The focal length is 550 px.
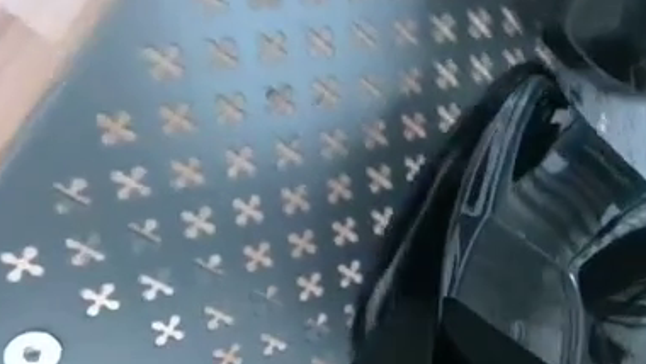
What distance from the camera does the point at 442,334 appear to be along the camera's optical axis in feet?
0.282

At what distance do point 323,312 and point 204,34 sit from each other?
6.9cm

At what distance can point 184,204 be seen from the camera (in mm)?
120

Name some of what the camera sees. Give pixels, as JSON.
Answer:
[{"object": "glossy black mini shaped plate", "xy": [582, 283]}]

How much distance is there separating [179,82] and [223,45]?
12 mm

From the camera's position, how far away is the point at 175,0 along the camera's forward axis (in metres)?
0.114

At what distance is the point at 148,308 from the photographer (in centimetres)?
12.0

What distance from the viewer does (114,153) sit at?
0.373ft

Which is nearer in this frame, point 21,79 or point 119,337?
point 119,337

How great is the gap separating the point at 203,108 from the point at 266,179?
2.0 centimetres

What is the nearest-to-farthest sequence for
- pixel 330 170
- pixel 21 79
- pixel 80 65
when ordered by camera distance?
1. pixel 80 65
2. pixel 330 170
3. pixel 21 79

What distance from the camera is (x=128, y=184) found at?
11.6 cm

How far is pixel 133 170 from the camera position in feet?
0.379

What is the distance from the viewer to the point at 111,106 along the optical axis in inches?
4.42

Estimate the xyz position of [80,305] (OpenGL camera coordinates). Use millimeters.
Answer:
(-49, -25, -115)

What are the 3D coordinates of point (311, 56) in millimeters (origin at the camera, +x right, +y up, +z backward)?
(-2, 27, -126)

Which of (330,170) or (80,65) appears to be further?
(330,170)
